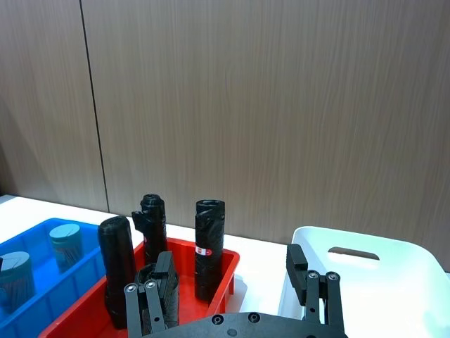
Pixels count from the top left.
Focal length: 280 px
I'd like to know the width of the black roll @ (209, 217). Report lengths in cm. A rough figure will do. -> 4 centimeters.
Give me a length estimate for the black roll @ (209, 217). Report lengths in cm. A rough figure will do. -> 16 centimeters.
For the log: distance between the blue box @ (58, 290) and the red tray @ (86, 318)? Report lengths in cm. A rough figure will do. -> 7 centimeters.
